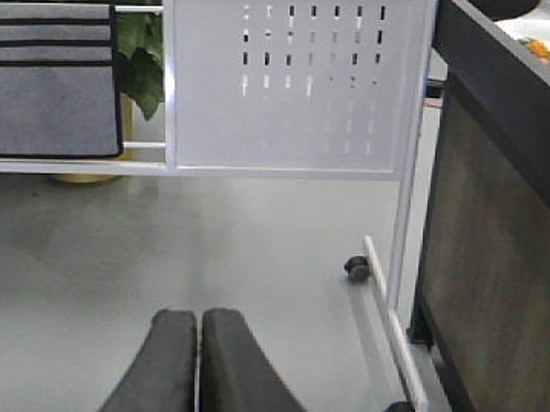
which is nearer, the spot at pixel (8, 77) or the surface at (51, 353) -> the spot at pixel (8, 77)
How far does the camera sit from the surface at (103, 377), in m? -> roughly 1.51 metres
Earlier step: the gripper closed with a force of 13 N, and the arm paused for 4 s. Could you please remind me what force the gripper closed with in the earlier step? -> 13 N
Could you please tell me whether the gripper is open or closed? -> It looks closed.
Could you estimate how far the surface at (181, 353) is from the camera, in m? -> roughly 0.10 metres
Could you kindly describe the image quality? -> The image is somewhat soft and grainy, with fine details a little blurred.
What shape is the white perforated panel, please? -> The white perforated panel is rectangular.
